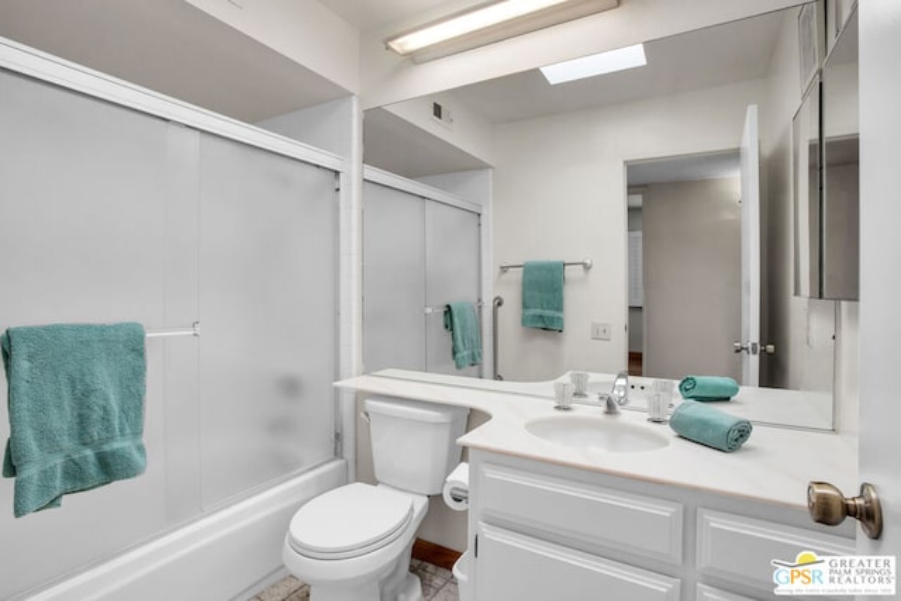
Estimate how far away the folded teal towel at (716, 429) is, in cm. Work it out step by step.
Endpoints: (672, 412), (748, 440)
Real span ~ 21.7 cm
Span in the image = sqrt((748 - 672)**2 + (440 - 412)**2) = 81 px
Focal length ~ 460 px
Depth = focal length * real span / span in the image = 460 * 21.7 / 81 = 123.2 cm
